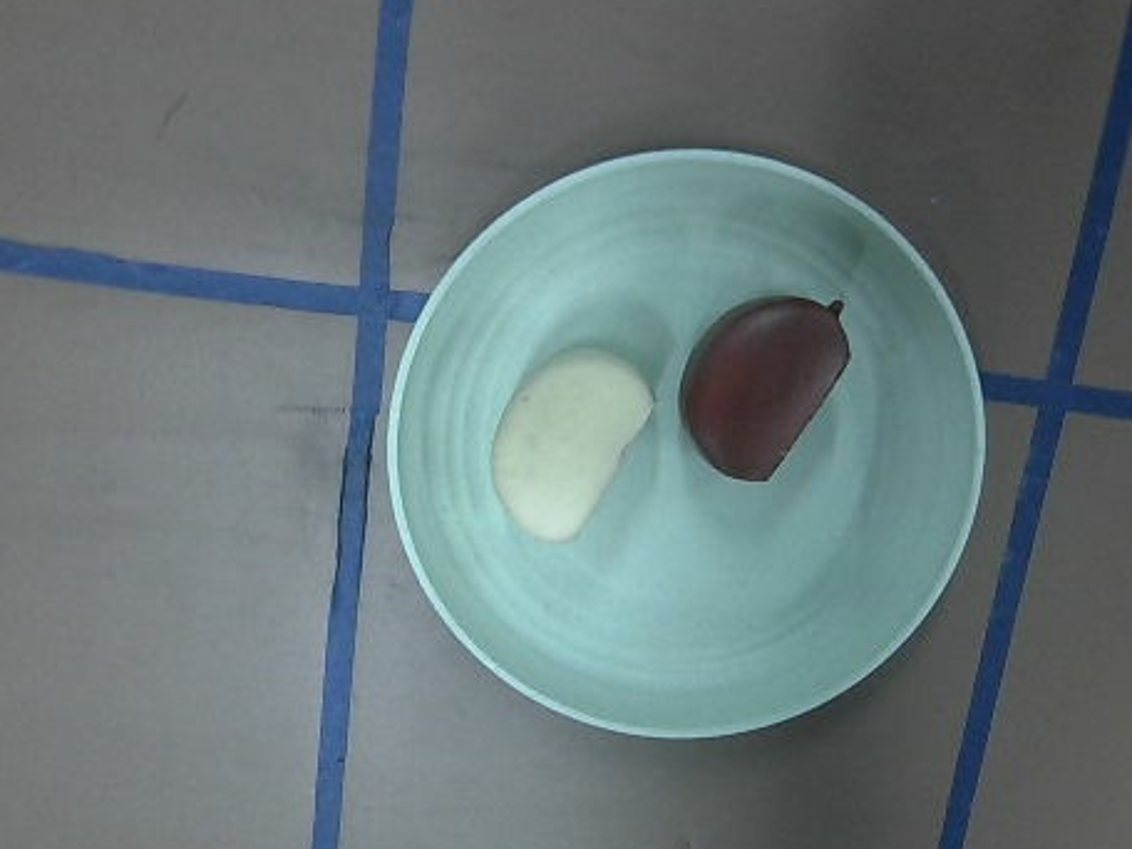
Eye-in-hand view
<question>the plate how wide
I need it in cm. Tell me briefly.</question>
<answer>Close to 19.8 cm.</answer>
